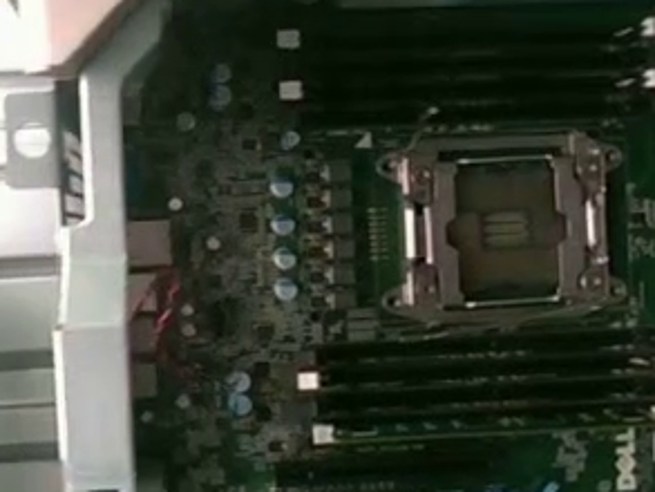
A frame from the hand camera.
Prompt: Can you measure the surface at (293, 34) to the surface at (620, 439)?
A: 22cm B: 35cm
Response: A

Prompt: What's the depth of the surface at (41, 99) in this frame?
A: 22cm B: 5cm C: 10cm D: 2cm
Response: A

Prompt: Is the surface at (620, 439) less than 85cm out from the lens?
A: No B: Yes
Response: B

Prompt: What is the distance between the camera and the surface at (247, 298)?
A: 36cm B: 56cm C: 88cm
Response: A

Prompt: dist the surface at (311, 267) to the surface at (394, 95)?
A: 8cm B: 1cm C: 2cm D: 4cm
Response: A

